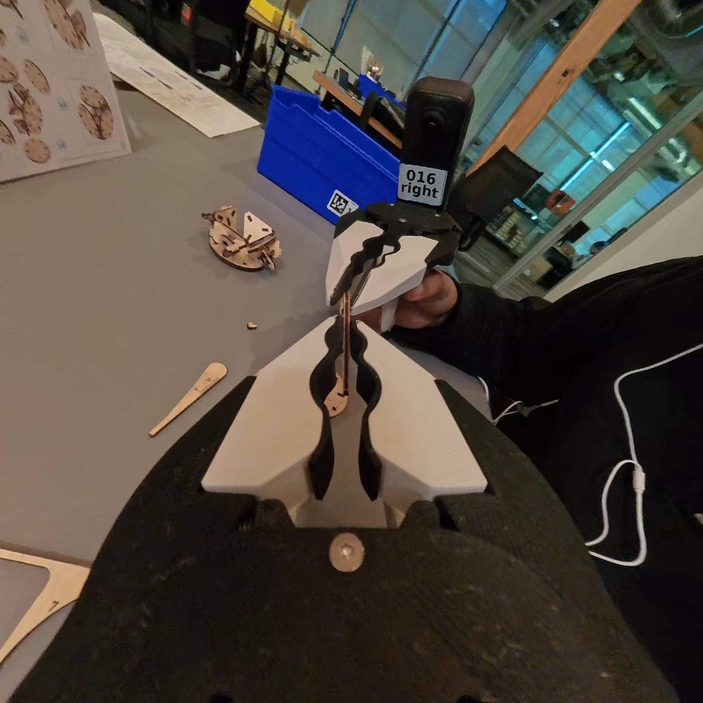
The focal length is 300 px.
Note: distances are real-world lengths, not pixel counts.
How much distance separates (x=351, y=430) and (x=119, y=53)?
25.11 inches

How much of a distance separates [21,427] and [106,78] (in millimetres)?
306

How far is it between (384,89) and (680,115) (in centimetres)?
281.0

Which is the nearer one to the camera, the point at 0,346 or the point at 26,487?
the point at 26,487

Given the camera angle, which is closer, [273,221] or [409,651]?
[409,651]

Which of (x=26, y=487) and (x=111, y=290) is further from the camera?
(x=111, y=290)

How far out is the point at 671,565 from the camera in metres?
0.191

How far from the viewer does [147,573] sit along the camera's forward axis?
0.167 feet

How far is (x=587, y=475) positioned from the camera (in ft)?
0.803

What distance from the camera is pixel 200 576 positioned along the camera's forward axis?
1.86 inches

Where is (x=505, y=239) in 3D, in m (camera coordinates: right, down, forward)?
(2.528, -1.842, 4.845)

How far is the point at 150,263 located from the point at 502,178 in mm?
2461

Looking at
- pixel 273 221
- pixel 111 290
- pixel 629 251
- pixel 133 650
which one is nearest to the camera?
pixel 133 650

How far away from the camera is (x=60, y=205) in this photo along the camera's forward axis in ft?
0.696

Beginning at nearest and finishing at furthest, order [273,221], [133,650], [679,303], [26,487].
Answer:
[133,650], [26,487], [679,303], [273,221]

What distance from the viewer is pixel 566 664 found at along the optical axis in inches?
1.55

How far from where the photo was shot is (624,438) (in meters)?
0.238

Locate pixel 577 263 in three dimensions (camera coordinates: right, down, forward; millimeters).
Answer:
(2878, -1124, 3754)

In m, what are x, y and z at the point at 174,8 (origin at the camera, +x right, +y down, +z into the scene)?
(-1.082, -2.103, 1.805)

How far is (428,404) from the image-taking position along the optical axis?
0.281 feet

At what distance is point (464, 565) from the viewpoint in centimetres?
4.9

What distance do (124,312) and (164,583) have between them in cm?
19.1

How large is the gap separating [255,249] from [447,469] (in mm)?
255
